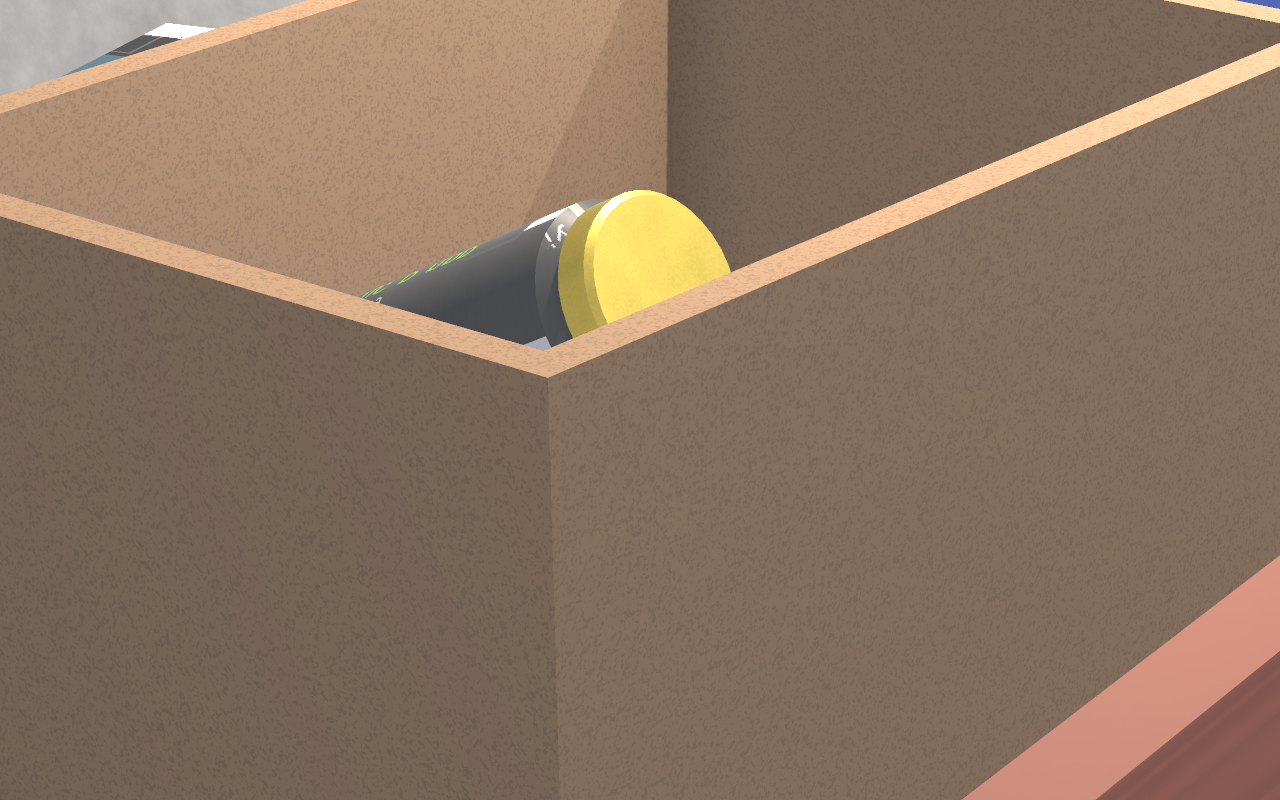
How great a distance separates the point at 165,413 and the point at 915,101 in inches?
15.24

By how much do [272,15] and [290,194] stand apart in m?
0.060

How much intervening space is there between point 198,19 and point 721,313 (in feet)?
12.607

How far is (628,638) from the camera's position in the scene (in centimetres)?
113.4

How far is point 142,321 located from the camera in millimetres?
1184

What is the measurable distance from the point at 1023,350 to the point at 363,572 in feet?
0.727

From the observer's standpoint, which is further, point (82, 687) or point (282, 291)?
point (82, 687)

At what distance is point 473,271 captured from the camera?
1227mm

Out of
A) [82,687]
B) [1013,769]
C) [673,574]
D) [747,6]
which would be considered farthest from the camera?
[747,6]

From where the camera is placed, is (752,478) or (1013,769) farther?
(752,478)

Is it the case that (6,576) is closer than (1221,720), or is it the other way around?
(1221,720)

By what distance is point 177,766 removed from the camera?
1.233 meters

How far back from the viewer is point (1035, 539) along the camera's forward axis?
1.279m

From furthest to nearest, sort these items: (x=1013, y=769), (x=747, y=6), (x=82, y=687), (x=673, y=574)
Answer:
(x=747, y=6) > (x=82, y=687) > (x=673, y=574) > (x=1013, y=769)

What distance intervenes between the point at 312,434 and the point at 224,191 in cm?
25.5

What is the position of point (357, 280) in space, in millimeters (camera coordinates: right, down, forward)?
(-97, -41, 1448)

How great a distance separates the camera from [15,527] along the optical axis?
49.23 inches

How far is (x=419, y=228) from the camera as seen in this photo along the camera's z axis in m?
1.466

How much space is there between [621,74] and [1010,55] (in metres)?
0.158

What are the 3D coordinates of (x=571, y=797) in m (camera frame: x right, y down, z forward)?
(-0.018, 0.106, 1.131)

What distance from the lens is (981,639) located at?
4.162ft

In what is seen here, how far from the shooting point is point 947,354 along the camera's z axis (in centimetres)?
122.0

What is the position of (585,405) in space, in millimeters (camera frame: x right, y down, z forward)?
(-14, 1, 1098)
